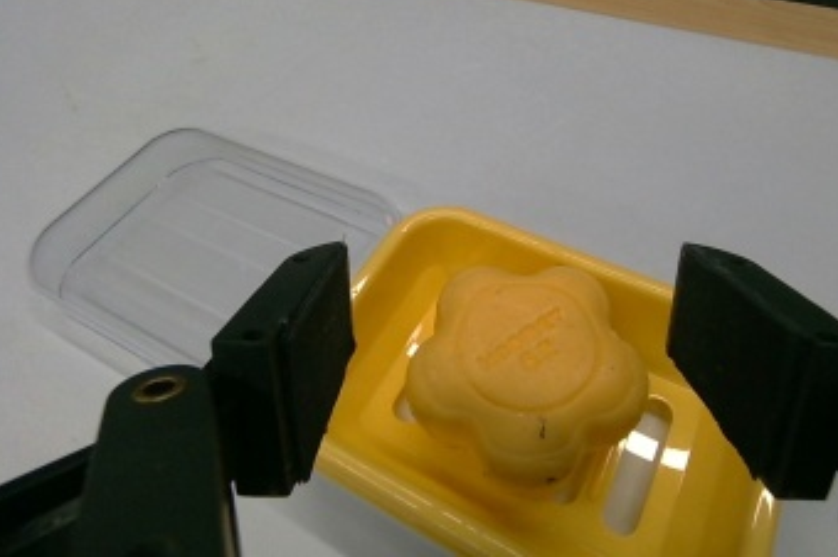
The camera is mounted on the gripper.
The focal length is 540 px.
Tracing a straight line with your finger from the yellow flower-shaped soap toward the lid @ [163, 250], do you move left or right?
left
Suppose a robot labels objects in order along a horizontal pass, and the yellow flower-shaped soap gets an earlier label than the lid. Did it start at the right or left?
right
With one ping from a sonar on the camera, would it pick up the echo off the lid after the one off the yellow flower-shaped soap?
yes
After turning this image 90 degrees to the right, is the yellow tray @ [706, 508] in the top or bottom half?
bottom
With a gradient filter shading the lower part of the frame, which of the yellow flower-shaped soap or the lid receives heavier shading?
the yellow flower-shaped soap
